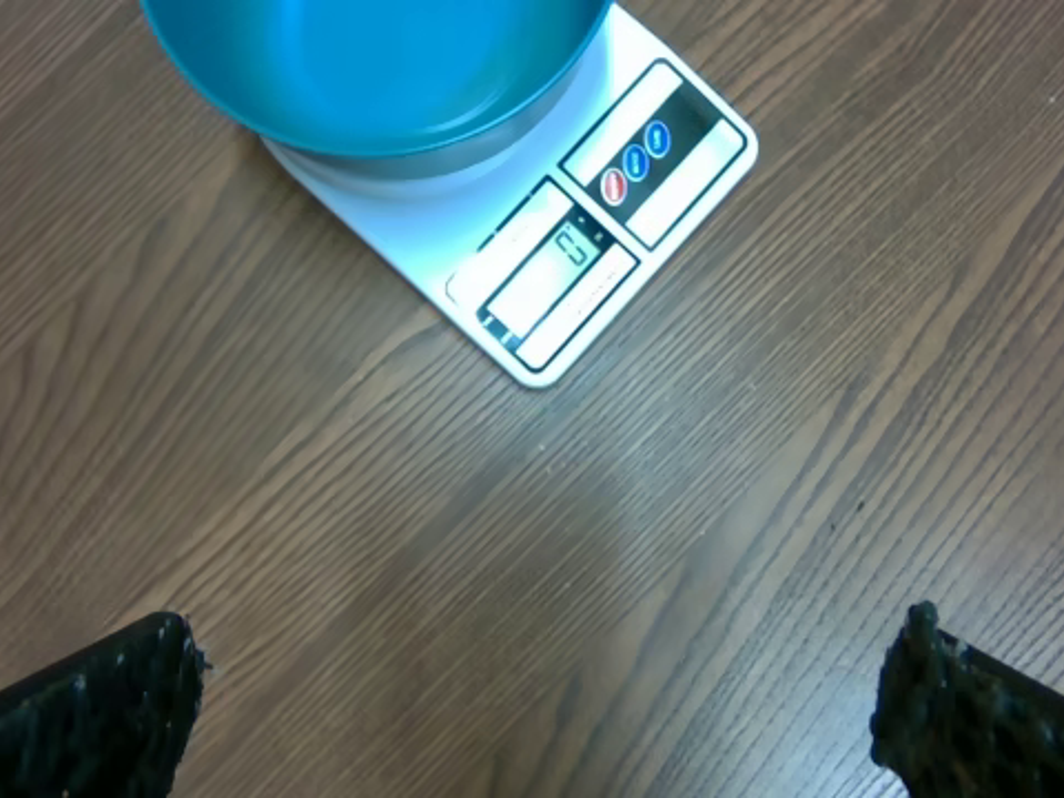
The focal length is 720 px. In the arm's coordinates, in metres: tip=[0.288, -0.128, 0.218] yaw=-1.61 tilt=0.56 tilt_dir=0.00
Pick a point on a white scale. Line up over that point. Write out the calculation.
White scale: pixel (530, 240)
Spot straight below the gripper: (560, 531)
Gap right in the picture ≈ -0.014 m
Gap up in the picture ≈ 0.126 m
Picture right, in the arm's axes = (cos(yaw), sin(yaw)) = (cos(-1.61), sin(-1.61)) = (-0.039, -0.999)
Picture up, in the arm's axes = (-sin(yaw), cos(yaw)) = (0.999, -0.039)
Move = gap right * picture right + gap up * picture up = -0.014 * (-0.039, -0.999) + 0.126 * (0.999, -0.039) = (0.126, 0.009) m
New position = tip + move = (0.288, -0.128) + (0.126, 0.009) = (0.414, -0.119) m
Length of the move = sqrt(0.126^2 + 0.009^2) = 0.126 m
Lined up to begin with (within 0.02 m)? 0.126 >= 0.02, so no
